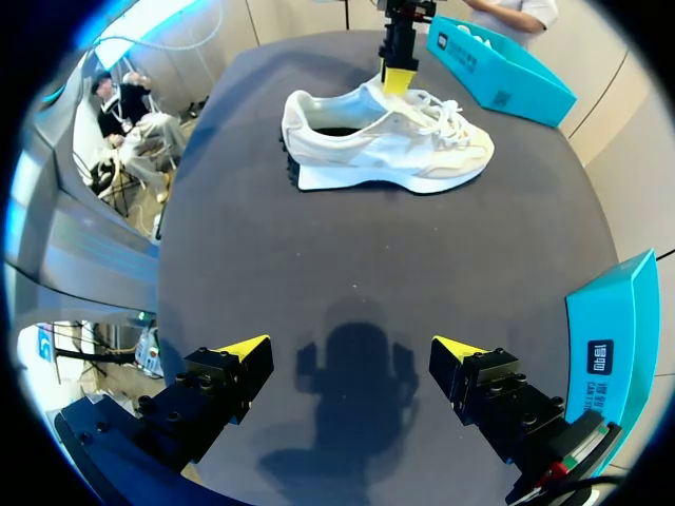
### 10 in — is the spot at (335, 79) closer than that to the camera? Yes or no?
No

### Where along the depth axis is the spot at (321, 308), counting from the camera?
The spot at (321, 308) lies at roughly 9.5 in from the camera.

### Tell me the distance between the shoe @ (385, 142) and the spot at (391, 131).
As the crow flies, the shoe @ (385, 142) to the spot at (391, 131) is 0.6 in.

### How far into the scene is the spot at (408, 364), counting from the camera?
The spot at (408, 364) has a depth from the camera of 8.7 in.

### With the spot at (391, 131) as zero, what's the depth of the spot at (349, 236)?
Taking the spot at (391, 131) as the reference, the spot at (349, 236) is farther away by 2.8 in.

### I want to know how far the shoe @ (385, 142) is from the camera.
The z-distance from the camera to the shoe @ (385, 142) is 8.1 in.

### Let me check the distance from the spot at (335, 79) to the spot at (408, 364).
The actual distance between the spot at (335, 79) and the spot at (408, 364) is close to 20.9 in.

